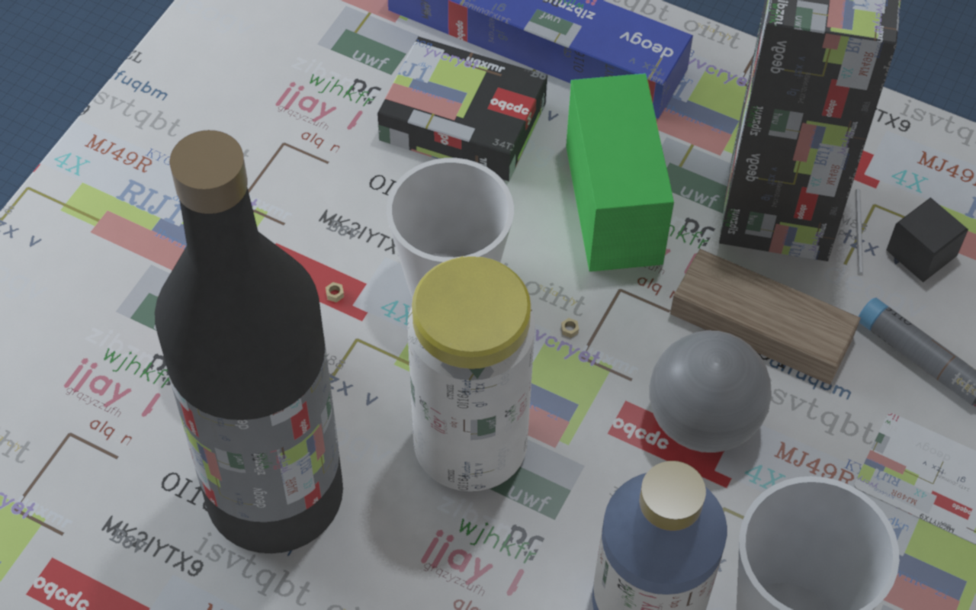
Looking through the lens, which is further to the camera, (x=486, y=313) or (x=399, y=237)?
(x=399, y=237)

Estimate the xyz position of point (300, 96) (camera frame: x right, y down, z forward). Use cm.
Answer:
(-11.9, -13.2, 111.4)

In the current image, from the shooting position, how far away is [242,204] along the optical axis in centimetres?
72.6

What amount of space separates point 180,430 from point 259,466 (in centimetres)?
14.0

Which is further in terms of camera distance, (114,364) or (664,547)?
(114,364)

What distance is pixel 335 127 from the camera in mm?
1101

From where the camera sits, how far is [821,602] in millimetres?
930

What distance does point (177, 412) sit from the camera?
991mm

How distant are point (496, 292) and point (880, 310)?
26.9 cm

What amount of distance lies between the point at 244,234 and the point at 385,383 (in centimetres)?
27.6

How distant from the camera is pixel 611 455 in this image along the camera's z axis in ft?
3.21

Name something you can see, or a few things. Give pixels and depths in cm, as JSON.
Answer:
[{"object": "box", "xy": [806, 122], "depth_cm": 94.7}]

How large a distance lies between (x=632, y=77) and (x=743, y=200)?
3.97 inches

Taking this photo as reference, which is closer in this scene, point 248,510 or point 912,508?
point 248,510

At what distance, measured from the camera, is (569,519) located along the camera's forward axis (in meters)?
0.96

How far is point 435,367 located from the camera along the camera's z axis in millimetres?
860

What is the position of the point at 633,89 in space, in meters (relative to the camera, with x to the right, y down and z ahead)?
(0.086, -0.127, 1.037)

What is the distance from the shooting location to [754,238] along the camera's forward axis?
1.04m
